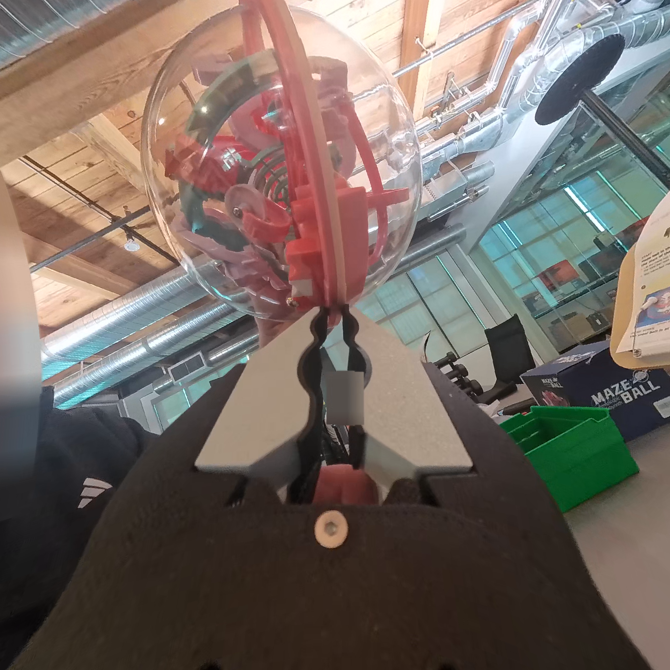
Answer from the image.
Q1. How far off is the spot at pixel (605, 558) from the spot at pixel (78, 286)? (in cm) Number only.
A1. 381

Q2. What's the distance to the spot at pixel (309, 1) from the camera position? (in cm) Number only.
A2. 191

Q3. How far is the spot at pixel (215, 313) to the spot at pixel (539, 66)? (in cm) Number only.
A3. 422

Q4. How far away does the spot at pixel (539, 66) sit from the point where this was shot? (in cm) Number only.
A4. 254

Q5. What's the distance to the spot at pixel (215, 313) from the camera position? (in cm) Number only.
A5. 374

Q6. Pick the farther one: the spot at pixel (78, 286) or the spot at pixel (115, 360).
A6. spot at pixel (115, 360)

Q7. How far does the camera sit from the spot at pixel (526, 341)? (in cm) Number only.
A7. 155

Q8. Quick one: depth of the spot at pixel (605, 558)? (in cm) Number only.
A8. 34

